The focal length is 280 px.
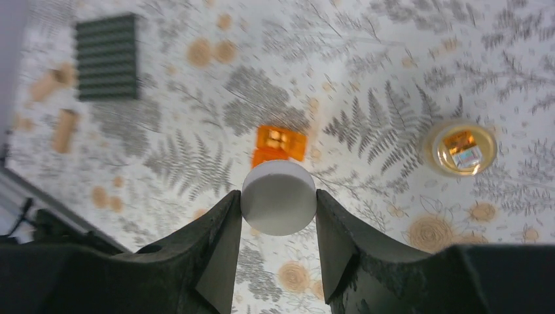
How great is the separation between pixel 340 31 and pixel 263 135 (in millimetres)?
149

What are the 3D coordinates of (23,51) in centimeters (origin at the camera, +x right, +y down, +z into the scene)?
(-47.8, -20.3, 52.3)

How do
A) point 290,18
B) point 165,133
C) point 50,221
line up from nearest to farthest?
point 290,18
point 165,133
point 50,221

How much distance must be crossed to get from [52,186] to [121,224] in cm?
18.0

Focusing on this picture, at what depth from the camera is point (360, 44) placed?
315 mm

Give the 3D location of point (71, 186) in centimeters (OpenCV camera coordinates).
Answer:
(-37.6, 4.7, 50.5)

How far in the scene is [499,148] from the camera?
0.276m

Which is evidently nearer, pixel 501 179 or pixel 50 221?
pixel 501 179

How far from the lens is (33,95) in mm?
518

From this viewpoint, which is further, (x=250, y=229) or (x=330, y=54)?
(x=250, y=229)

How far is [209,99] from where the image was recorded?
1.275 ft

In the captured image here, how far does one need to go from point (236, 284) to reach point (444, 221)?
0.279 meters

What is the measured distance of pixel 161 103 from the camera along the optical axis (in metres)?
0.418

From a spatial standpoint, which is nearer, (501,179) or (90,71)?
(501,179)

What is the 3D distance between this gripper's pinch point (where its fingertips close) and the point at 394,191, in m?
0.210

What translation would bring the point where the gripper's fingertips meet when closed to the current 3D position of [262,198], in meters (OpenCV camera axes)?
(-0.008, 0.000, -0.010)

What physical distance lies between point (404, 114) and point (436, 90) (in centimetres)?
3.8

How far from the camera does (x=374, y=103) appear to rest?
31.5 cm

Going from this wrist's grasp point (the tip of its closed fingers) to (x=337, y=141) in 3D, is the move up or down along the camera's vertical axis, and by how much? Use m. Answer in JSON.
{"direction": "up", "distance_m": 0.040}

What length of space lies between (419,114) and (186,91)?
0.997 ft

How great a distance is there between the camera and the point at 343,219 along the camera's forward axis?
0.099 m

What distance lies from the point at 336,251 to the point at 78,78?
1.772 ft

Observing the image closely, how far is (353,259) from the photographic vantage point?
71 mm

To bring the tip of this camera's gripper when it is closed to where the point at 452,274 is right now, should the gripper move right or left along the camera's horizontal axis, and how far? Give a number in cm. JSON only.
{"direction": "right", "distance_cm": 2.3}

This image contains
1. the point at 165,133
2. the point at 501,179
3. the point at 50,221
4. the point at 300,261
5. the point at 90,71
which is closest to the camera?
the point at 501,179

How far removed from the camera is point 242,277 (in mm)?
394

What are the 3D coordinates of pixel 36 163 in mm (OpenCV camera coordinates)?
(-467, 6, 536)
